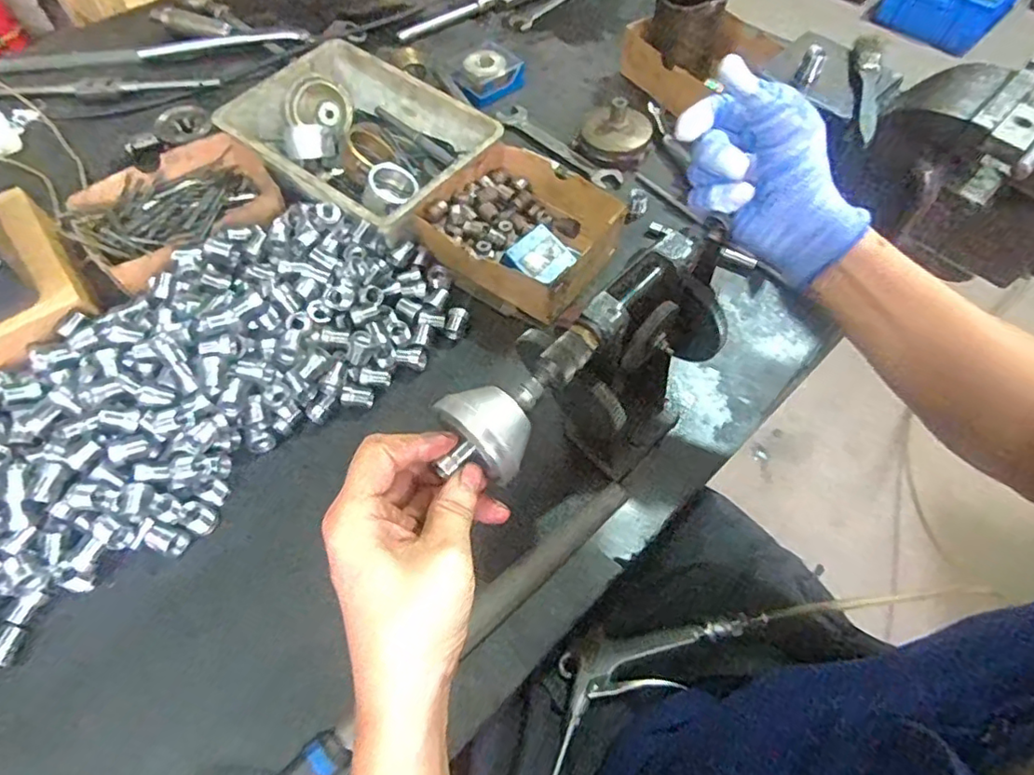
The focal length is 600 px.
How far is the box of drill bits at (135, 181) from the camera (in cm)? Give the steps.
Endpoints: (104, 270), (275, 180)
Physical size ≈ 18.7 cm
Size in pixels = √((275 − 104)² + (270 − 180)²) = 193 px
Distance = focal length × physical size / size in pixels = 600 × 18.7 / 193 = 58.1 cm
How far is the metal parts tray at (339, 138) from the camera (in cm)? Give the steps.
Endpoints: (212, 116), (503, 132)
Physical size ≈ 29.8 cm
Size in pixels = √((503 − 212)² + (132 − 116)²) = 291 px
Distance = focal length × physical size / size in pixels = 600 × 29.8 / 291 = 61.4 cm
